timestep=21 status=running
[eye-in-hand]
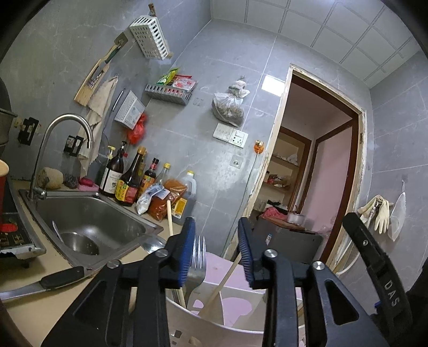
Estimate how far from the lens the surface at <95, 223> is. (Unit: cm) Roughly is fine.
52 centimeters
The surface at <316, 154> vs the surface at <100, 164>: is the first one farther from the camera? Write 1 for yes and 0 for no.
1
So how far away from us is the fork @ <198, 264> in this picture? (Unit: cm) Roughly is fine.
16 centimeters
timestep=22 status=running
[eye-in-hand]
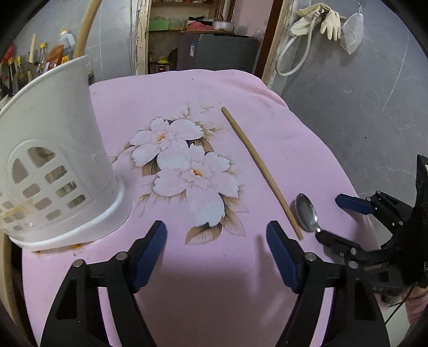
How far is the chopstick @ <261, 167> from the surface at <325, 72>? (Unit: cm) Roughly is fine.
82 centimeters
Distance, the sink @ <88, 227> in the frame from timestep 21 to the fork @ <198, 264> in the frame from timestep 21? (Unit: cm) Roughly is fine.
59 centimeters
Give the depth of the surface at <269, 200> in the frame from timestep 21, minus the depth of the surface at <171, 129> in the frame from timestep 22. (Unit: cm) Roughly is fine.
186 centimeters
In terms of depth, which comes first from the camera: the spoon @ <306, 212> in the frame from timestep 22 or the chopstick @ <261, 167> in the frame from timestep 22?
the spoon
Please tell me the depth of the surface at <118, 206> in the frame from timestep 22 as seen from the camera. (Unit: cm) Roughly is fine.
12 centimeters
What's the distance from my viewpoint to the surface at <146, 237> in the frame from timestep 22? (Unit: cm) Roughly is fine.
9 centimeters
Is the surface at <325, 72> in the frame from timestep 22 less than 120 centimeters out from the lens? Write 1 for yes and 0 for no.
1
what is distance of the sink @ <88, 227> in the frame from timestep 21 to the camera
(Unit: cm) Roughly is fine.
49 centimeters
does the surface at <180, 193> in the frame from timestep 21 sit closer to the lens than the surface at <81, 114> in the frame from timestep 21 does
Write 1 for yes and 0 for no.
0
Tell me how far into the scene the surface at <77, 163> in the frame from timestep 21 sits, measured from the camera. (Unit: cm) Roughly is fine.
49 centimeters
